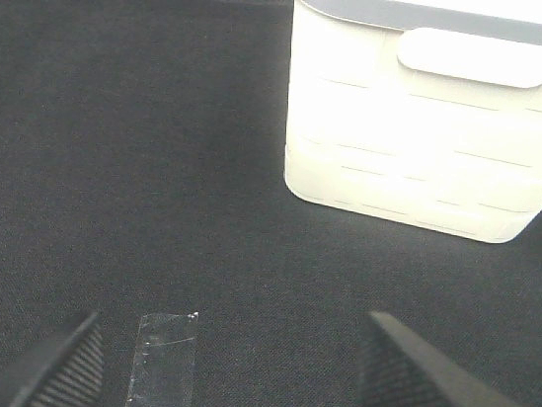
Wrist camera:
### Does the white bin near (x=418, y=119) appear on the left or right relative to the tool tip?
Right.

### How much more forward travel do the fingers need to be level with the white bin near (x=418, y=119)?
9.5 in.

